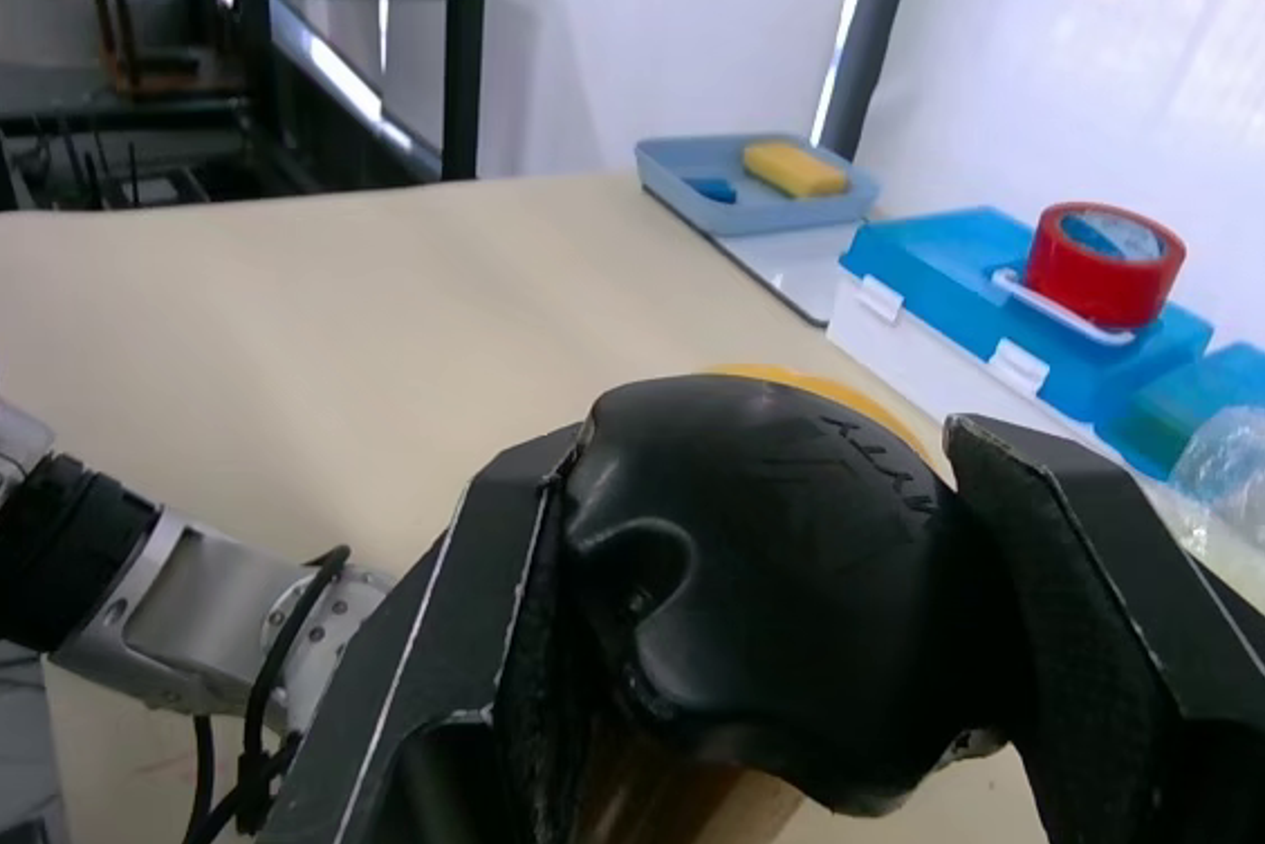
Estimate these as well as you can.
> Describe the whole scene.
A black gripper holds a glossy black, dented object above a pale beige tabletop, with part of a silver and black robot arm at the left. Along the right side are a light blue tray with a yellow block in it, a white box with a blue lid and a red roll of tape on top, and some clear crinkled plastic. White panels and dark frame posts stand behind the table.
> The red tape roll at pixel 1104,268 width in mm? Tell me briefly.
Best guess: 89 mm.
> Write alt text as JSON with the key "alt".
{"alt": "Black gripper holding a glossy black object over a beige table, with a blue tray, a blue-lidded box and red tape at the right"}
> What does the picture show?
It shows a gripper's view of a shiny black object held between its jaws over a beige table, with a tray, a blue-lidded box and a roll of tape nearby.
